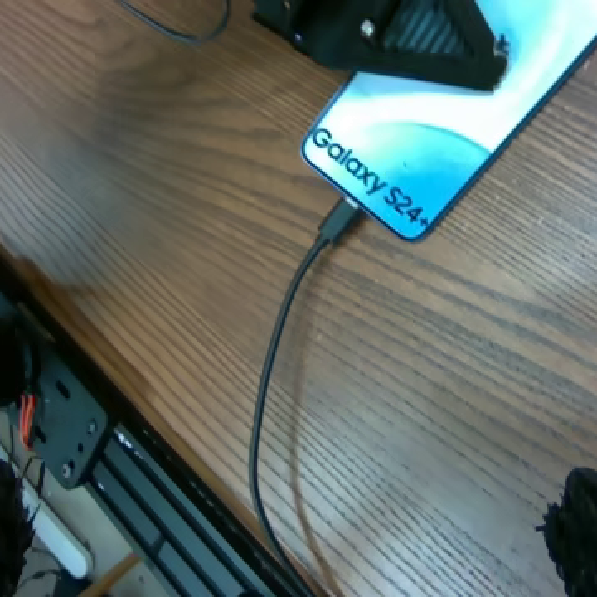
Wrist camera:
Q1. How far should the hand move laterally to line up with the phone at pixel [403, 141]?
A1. 5.0 cm to the right

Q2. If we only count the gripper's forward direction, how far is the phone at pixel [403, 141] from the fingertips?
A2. around 20.7 cm

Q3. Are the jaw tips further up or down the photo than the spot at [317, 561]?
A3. up

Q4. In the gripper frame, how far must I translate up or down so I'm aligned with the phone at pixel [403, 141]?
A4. 2.9 cm up

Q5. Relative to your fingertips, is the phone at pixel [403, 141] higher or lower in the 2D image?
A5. higher

